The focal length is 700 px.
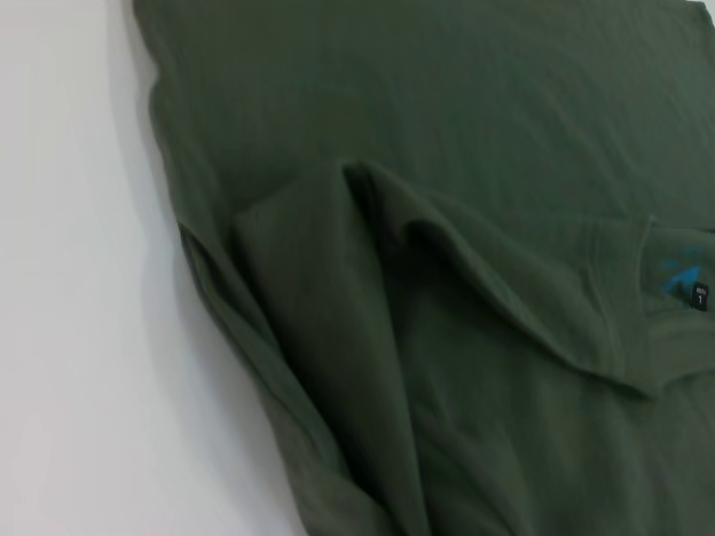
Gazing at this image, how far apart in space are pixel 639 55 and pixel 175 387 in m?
0.428

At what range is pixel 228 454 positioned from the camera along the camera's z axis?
0.199 metres

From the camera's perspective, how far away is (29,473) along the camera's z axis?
170 millimetres

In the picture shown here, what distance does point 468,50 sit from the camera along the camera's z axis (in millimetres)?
382

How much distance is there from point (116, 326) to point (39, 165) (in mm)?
57

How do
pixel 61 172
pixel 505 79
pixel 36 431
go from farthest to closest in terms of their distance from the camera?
pixel 505 79 → pixel 61 172 → pixel 36 431

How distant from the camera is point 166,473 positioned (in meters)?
0.188

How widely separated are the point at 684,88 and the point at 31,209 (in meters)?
0.461

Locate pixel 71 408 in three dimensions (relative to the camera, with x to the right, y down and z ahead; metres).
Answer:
(-0.074, 0.037, 0.183)

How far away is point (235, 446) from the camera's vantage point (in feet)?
0.661

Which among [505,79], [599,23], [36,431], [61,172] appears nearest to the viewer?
[36,431]

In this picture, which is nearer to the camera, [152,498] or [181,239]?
[152,498]

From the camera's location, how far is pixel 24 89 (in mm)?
223

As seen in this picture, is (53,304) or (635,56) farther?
(635,56)

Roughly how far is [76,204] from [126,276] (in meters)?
0.027

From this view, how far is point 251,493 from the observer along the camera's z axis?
19.7 cm

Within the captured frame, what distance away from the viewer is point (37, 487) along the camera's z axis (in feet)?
0.556

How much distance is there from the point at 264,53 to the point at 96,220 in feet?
0.392

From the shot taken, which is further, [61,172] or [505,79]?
[505,79]

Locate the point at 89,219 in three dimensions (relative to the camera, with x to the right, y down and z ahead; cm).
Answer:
(-8.1, -1.5, 21.3)

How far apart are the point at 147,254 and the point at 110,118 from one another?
53mm

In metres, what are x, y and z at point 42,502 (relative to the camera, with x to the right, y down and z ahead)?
(-0.076, 0.056, 0.169)

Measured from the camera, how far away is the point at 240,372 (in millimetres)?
214
